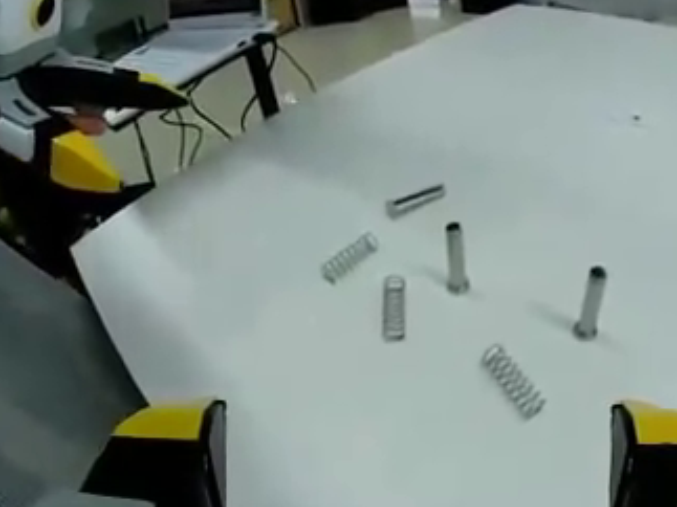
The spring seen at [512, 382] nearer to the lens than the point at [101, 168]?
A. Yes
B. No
B
